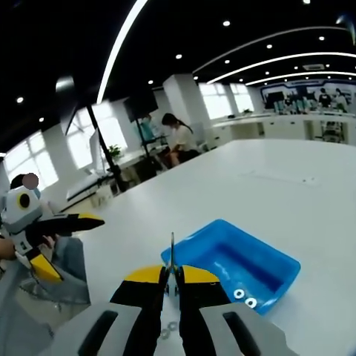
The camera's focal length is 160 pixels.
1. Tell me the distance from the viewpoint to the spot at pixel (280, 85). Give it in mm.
4329 mm
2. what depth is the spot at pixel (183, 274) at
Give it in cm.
8.2 cm
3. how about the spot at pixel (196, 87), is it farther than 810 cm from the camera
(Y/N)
N
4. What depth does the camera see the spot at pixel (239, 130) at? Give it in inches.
117.0 in
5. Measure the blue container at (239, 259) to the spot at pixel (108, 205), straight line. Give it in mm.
598 mm
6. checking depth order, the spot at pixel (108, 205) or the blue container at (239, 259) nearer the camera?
the blue container at (239, 259)
